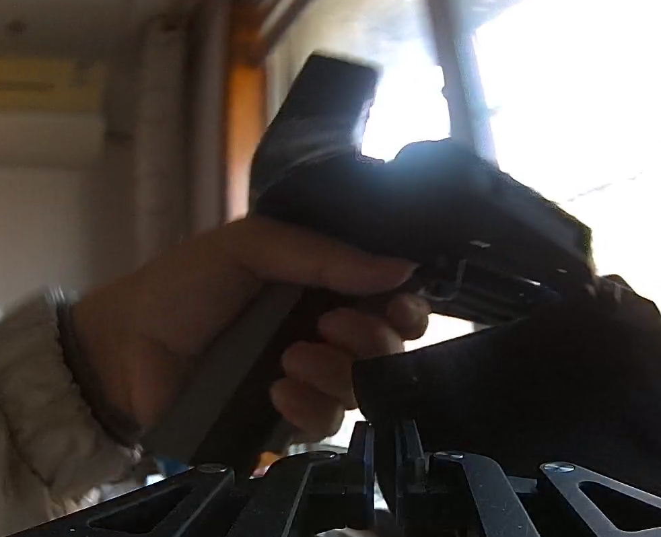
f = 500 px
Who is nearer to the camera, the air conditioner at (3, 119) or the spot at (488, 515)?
The spot at (488, 515).
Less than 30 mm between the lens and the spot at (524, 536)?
No.
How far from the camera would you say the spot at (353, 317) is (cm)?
Roughly 20.7 cm.
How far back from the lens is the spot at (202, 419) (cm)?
Roughly 20.1 cm.
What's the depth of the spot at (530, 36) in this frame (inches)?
Roughly 25.2 in.
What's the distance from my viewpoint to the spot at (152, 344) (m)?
Roughly 0.217 m.
